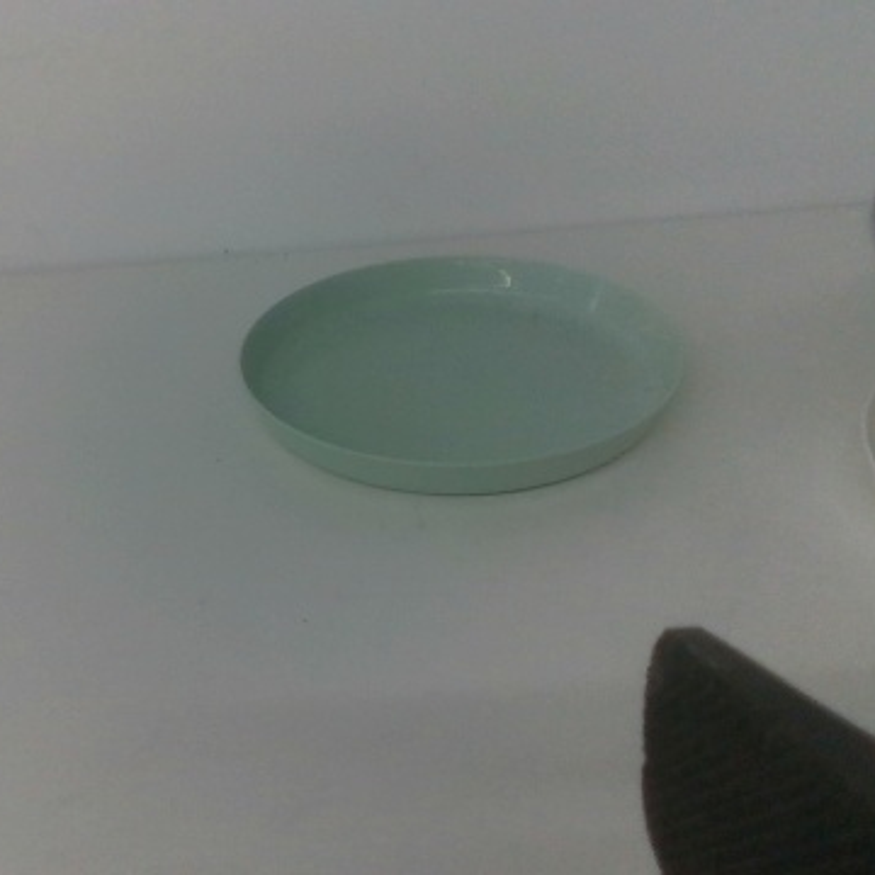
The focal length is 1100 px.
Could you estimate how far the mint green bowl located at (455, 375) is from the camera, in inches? 18.9
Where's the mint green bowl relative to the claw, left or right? right
